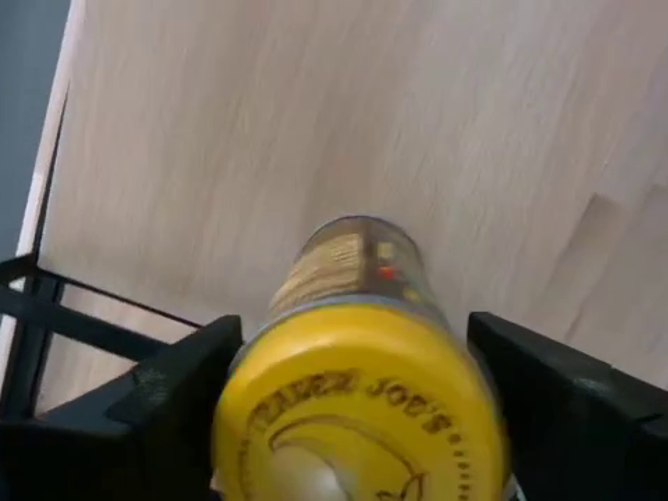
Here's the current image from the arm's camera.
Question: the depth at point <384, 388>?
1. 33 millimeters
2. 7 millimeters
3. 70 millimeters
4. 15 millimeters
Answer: 3

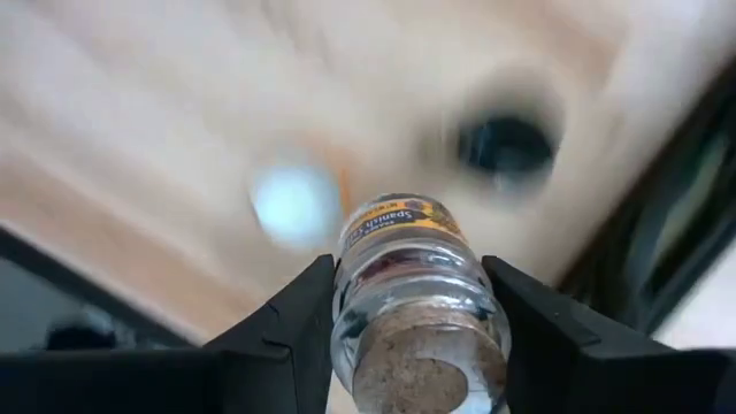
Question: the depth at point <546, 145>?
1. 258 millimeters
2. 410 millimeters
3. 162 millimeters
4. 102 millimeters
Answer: 1

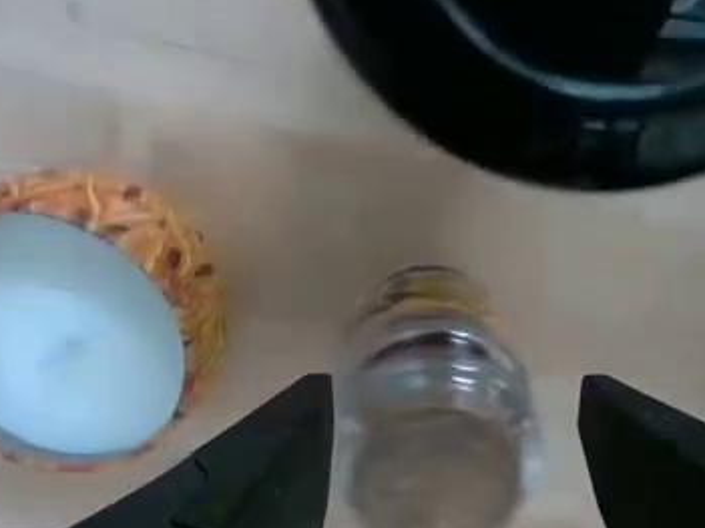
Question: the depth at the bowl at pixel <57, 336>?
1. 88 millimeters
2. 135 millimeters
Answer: 2

